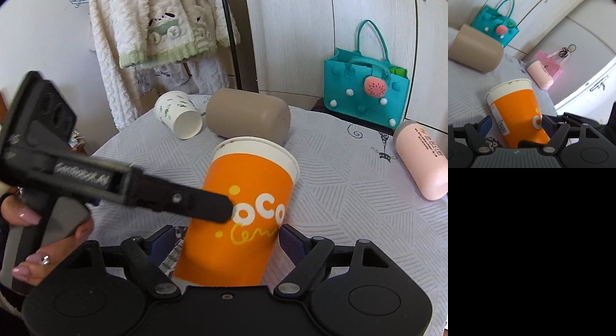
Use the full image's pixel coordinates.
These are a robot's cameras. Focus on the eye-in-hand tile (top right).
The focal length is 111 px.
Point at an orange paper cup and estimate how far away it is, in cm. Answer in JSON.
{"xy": [517, 113], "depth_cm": 14.9}
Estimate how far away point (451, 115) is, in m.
0.136
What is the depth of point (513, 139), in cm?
14.7
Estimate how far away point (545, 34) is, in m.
1.017
